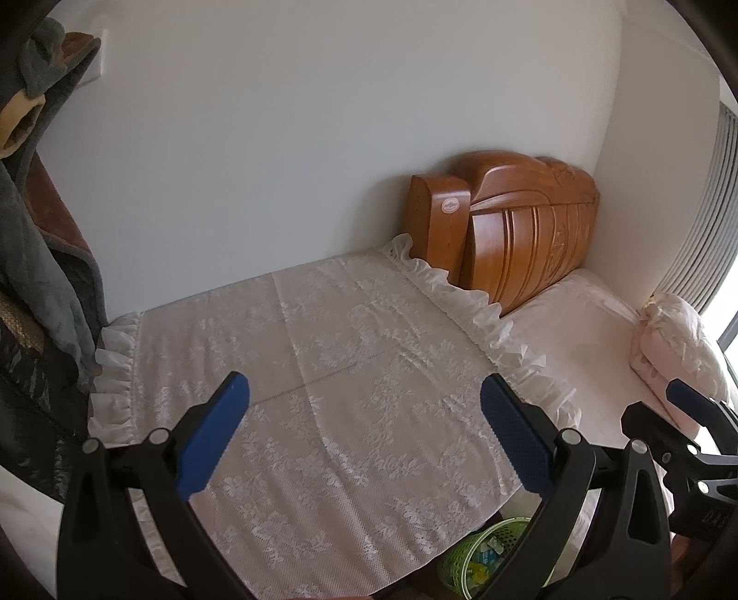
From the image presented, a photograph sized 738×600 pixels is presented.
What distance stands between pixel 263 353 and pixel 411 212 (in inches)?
17.30

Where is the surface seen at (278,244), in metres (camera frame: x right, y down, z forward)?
(-0.176, -0.117, 0.564)

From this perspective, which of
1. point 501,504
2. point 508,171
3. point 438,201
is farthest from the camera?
point 508,171

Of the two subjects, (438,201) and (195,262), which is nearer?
(195,262)

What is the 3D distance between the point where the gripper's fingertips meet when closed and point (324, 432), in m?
0.255

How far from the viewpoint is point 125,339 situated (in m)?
0.391

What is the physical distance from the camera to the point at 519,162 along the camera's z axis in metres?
0.667

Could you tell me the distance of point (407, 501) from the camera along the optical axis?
0.275 m

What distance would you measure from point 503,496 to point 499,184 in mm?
706

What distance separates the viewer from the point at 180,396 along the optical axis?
342mm

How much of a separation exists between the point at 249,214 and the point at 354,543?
55.1cm

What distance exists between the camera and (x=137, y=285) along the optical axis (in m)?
0.435

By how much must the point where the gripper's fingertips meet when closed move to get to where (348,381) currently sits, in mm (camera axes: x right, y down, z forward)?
(-22, 83, 272)

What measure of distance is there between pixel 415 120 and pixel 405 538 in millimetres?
739

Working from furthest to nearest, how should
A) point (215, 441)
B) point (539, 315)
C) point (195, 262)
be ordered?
point (539, 315), point (195, 262), point (215, 441)

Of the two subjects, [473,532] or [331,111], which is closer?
[473,532]

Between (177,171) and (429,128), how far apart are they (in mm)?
537

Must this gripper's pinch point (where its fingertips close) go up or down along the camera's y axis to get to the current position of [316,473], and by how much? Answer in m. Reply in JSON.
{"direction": "down", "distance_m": 0.175}

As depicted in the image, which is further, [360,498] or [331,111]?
[331,111]

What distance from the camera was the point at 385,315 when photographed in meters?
0.513

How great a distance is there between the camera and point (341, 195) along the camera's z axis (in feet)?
1.864

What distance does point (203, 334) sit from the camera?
441 millimetres

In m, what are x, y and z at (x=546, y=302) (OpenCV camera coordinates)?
(0.829, 0.005, 1.094)

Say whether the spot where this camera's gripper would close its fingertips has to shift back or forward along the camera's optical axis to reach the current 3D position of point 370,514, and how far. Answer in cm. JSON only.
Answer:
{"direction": "forward", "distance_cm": 13.1}

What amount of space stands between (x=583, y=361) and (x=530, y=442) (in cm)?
115.6

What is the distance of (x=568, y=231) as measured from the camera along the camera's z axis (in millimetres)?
995

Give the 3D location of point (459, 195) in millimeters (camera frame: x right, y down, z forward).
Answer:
(219, -241, 594)
